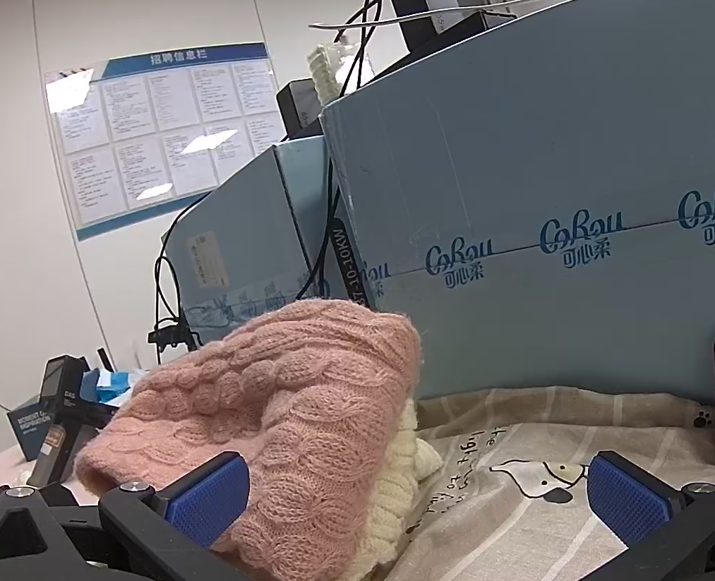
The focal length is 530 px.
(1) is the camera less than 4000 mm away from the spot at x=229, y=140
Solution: Yes.
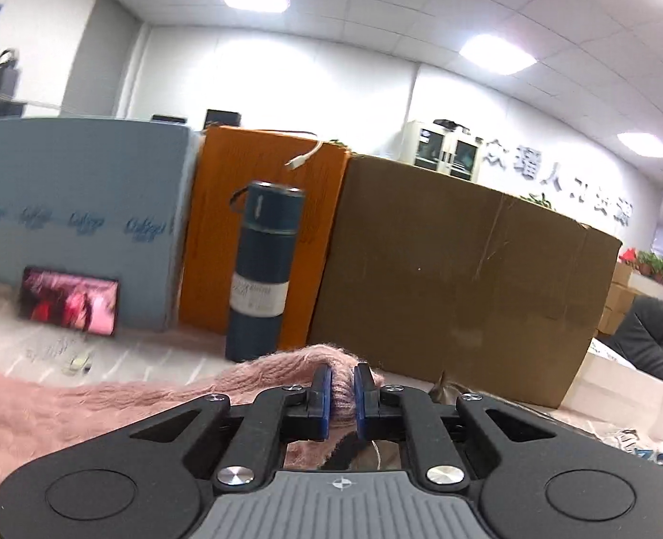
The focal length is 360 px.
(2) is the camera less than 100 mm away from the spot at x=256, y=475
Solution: Yes.
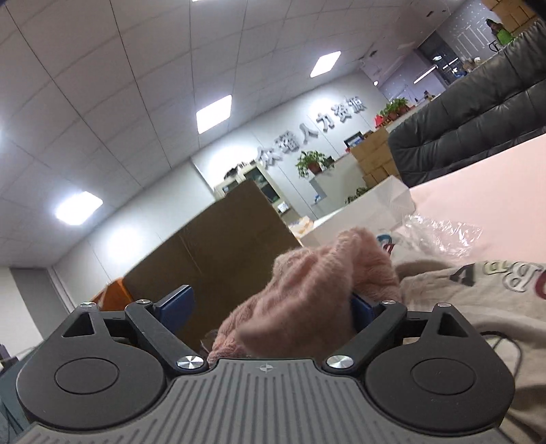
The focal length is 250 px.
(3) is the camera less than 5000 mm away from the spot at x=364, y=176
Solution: Yes.
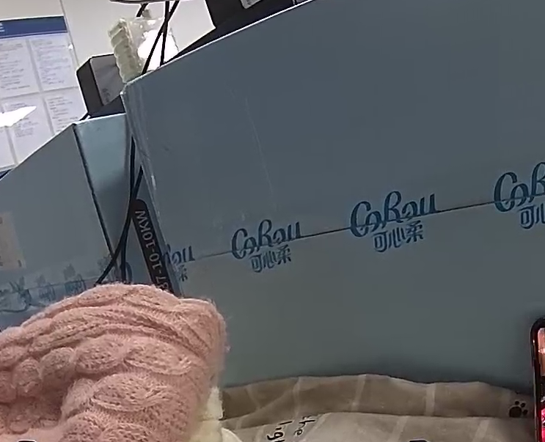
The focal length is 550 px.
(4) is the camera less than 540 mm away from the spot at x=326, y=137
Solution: Yes.
